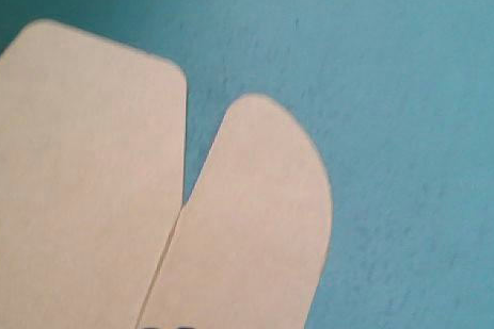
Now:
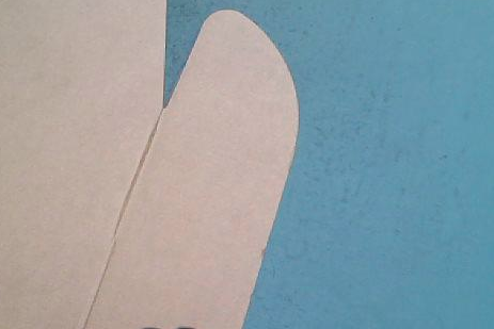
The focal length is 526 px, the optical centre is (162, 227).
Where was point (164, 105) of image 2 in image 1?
[184, 203]
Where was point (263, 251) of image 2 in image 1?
out of view
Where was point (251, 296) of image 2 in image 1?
out of view
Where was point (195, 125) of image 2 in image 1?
[219, 221]
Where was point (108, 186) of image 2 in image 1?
[124, 293]
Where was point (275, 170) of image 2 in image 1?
[305, 275]
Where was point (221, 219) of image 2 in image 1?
out of view
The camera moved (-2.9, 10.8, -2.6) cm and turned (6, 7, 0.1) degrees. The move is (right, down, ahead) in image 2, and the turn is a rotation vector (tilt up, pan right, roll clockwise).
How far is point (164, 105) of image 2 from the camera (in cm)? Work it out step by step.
Same point in image 1: (184, 203)
Lens distortion: small
Corrected for the turn = (184, 203) rotated by (-6, -7, -0.1) degrees = (120, 258)
Shift in y = 258 − 105 = 153 px
Pixels from centre = 258 − 227 = 31 px
Depth = (focal length × move down − pixels from centre × move ahead) ÷ shift = (526 × 10.8 − 31 × (-2.6)) ÷ 153 = (5680.8 − (-80.6)) ÷ 153 = 5761.4 ÷ 153 = 37.7 cm
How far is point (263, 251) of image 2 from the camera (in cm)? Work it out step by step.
Same point in image 1: out of view, so can't triangulate
Depth ≈ 35.6 cm
